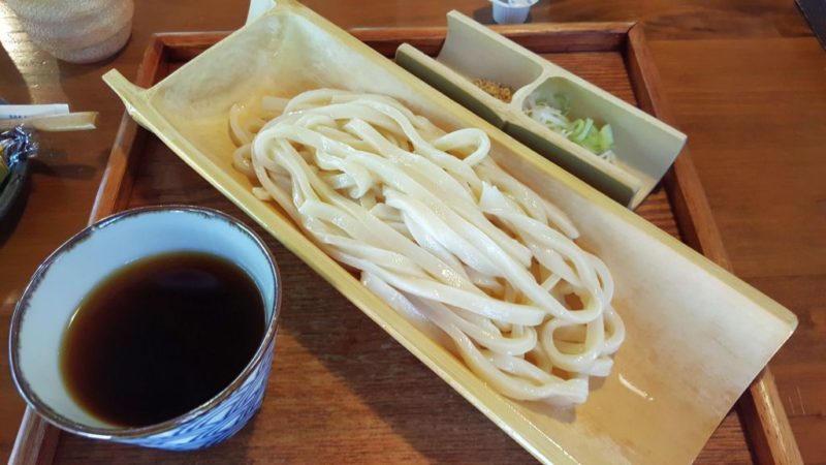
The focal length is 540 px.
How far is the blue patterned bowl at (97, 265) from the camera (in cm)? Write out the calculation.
Edges: (8, 331), (276, 331)
Real size: about 9.5 cm
Apparent size = 276 - 8 = 268 px
Distance = focal length * real size / apparent size = 540 * 9.5 / 268 = 19.1 cm
